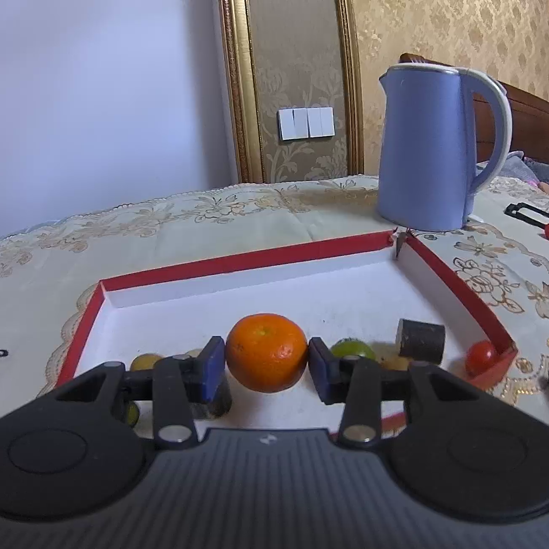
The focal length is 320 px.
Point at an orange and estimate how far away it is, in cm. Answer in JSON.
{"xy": [266, 347], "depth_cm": 13.2}
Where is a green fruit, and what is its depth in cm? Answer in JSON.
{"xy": [345, 347], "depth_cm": 19.0}
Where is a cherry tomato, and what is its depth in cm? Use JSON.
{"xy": [482, 355], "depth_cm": 17.4}
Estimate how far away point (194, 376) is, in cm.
9.8
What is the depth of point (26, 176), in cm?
69.0
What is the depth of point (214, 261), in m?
0.294
